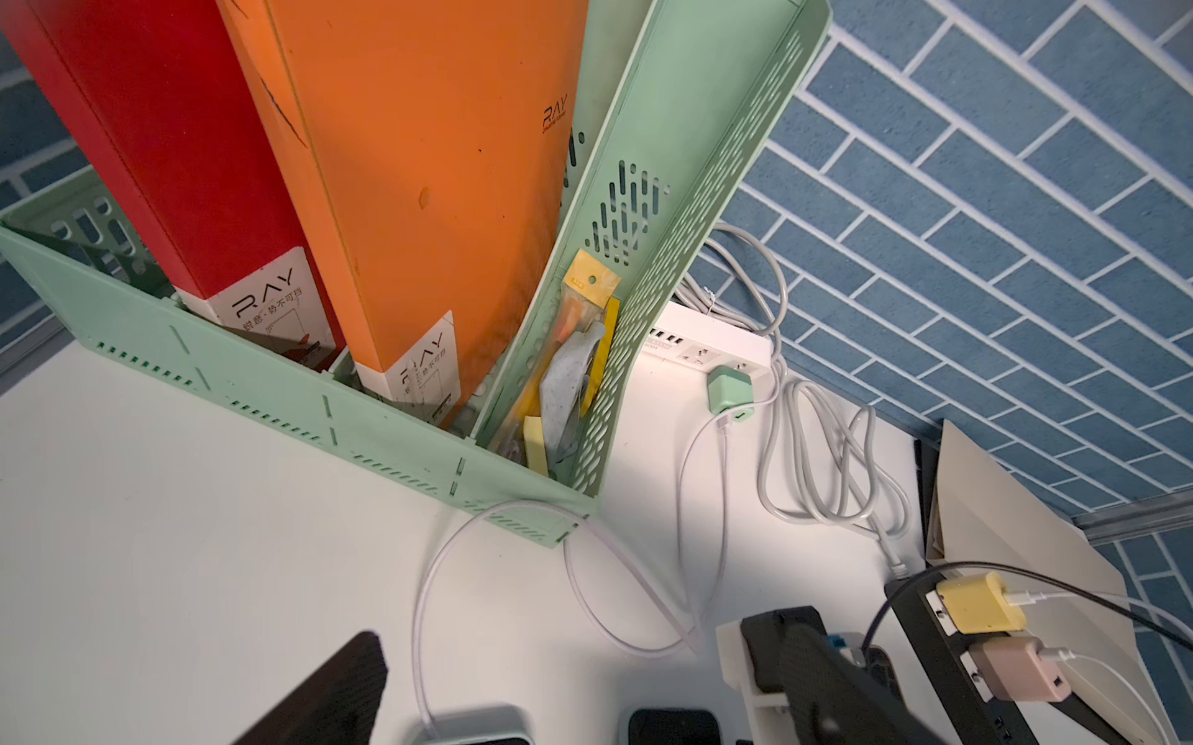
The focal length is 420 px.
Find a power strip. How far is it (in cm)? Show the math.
Pixel: (690, 339)
Edge pixels: (703, 371), (720, 320)
Size in the image = sqrt((720 - 703)**2 + (371 - 320)**2) = 54 px
Actual size ~ 5.5 cm
Depth = focal length * actual size / size in the image = 420 * 5.5 / 54 = 42.8 cm
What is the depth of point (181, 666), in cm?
21.0
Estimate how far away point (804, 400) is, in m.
0.511
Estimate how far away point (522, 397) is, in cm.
34.0
